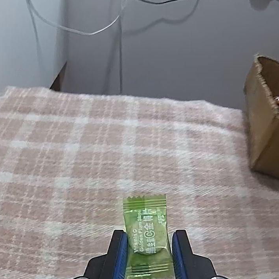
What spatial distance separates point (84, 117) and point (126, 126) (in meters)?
0.044

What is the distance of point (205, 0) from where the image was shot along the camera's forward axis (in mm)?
543

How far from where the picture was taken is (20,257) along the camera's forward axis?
0.416 ft

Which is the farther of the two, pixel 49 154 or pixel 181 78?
pixel 181 78

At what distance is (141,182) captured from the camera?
18.4cm

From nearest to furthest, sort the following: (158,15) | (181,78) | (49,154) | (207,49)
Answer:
(49,154) → (158,15) → (207,49) → (181,78)

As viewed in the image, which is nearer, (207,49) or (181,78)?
(207,49)

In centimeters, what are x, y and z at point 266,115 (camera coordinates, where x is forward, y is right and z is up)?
(19.0, 10.9, 2.3)

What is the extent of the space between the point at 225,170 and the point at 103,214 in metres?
0.113

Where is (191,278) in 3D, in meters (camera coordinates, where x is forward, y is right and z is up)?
(0.073, 0.018, -0.048)

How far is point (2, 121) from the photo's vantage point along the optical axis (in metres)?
0.220

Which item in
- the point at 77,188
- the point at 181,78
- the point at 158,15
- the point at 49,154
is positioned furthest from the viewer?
the point at 181,78

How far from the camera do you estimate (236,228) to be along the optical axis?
0.527 feet

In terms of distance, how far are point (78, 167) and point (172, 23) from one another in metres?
0.539

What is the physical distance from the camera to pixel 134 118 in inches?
9.62

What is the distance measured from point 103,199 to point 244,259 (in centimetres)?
11.0

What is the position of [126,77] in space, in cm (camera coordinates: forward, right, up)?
(69.6, -3.9, 18.3)

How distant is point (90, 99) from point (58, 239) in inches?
6.19

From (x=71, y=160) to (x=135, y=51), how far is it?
0.523m

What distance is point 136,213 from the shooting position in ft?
0.416

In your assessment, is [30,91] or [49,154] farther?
[30,91]

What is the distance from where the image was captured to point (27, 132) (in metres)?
0.212

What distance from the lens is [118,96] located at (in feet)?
0.882
